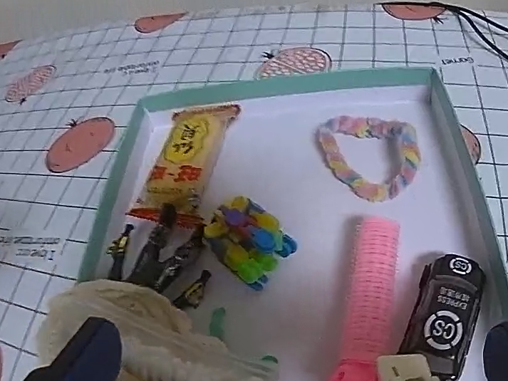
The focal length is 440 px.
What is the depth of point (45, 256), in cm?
27.8
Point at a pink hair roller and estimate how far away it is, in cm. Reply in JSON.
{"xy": [365, 303], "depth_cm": 20.3}
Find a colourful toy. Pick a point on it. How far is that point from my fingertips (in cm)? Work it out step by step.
Where the fingertips would meet: pixel (301, 314), depth ≈ 12.9 cm
Colourful toy: pixel (249, 240), depth ≈ 22.4 cm
Ahead = object depth − fingertip depth = 22.4 − 12.9 = 9.5 cm
Right of the fingertips ≈ -2.6 cm
Down from the fingertips ≈ -1.2 cm
Total distance = √(ahead² + right² + down²) = √(9.5² + (-2.6)² + (-1.2)²) = 9.9 cm
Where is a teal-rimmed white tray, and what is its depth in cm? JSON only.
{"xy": [464, 146], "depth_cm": 25.2}
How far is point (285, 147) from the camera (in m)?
0.307
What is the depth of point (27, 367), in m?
0.224
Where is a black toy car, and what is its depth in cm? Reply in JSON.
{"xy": [447, 318], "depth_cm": 18.8}
